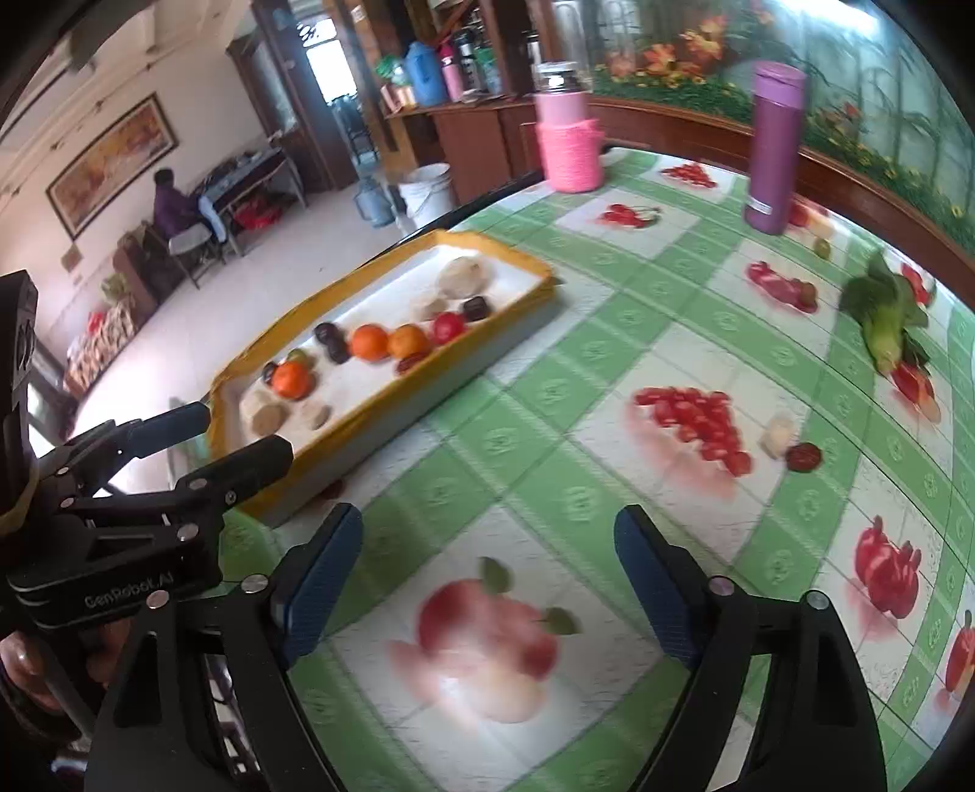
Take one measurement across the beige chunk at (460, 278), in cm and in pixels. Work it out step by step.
Real size: about 5.0 cm
Edge pixels: (438, 289), (488, 266)
Size in the image = sqrt((488 - 438)^2 + (289 - 266)^2) = 55 px
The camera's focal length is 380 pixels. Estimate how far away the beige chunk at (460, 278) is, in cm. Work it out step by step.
Distance = focal length * real size / size in the image = 380 * 5.0 / 55 = 34.5 cm
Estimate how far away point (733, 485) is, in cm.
19.1
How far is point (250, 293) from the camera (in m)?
2.21
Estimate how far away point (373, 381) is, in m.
0.30
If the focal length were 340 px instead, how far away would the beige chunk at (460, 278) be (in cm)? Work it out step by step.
Distance = focal length * real size / size in the image = 340 * 5.0 / 55 = 30.9 cm
